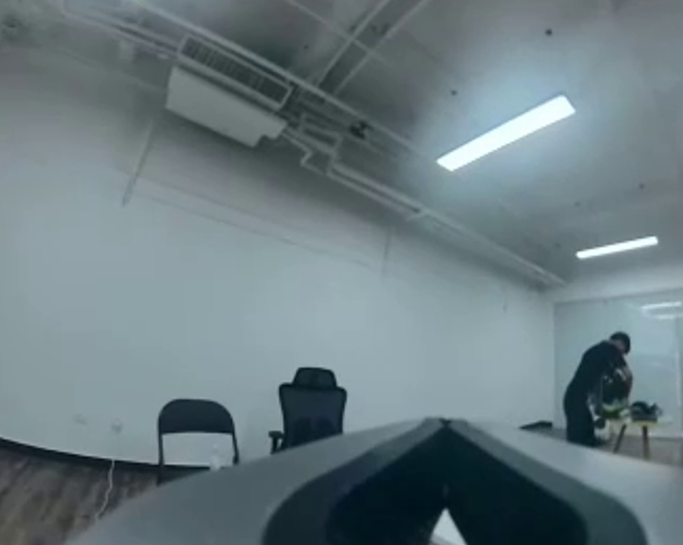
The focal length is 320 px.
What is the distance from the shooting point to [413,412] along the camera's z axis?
3.18 m

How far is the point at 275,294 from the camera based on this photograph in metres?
2.75

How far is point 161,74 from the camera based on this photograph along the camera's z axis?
2.30 m

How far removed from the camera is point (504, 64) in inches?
79.95

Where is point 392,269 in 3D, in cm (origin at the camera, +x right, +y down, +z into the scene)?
(52.4, -3.4, 333.0)

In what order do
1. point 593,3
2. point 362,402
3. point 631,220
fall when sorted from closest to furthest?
point 593,3 < point 362,402 < point 631,220

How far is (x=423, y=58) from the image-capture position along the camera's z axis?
7.216 ft

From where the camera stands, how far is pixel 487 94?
237.3 centimetres

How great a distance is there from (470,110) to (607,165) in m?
1.85

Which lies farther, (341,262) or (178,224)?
(341,262)

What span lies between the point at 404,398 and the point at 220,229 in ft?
7.75

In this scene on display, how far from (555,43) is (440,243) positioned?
2.47 m

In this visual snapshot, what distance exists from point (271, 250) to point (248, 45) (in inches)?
65.13

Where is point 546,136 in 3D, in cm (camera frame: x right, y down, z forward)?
(202.5, -143.6, 264.7)

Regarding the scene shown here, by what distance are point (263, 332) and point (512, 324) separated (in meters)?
3.46

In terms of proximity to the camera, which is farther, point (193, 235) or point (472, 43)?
point (193, 235)

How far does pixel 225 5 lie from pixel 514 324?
488.4cm

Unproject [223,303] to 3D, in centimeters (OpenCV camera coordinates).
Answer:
(-92.5, 23.6, 254.1)

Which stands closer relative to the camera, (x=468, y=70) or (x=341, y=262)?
(x=468, y=70)

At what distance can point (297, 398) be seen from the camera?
7.145 feet

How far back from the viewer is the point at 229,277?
258.8cm

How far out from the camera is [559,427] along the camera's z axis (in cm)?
395.9

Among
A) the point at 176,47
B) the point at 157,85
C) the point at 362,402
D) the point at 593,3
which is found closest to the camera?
the point at 593,3
